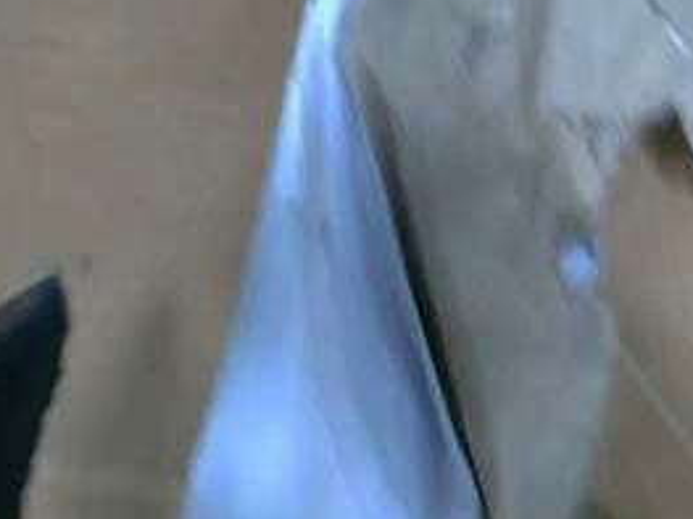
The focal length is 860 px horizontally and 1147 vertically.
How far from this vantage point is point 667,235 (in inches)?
7.96

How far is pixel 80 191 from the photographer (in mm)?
214

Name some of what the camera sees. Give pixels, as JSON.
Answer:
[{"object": "crumpled paper wad", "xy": [536, 191]}]

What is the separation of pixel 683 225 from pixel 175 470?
0.414 ft

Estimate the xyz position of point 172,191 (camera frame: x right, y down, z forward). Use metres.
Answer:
(-0.044, -0.013, 0.213)

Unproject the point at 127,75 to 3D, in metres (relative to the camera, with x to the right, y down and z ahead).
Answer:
(-0.058, -0.036, 0.223)

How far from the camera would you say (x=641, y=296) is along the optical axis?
7.80 inches

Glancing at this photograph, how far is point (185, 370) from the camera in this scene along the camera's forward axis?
199 mm

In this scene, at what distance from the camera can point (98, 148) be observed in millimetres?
217

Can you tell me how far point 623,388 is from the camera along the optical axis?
0.630 feet

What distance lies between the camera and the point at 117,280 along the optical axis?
206 millimetres

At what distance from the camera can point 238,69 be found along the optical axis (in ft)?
0.73
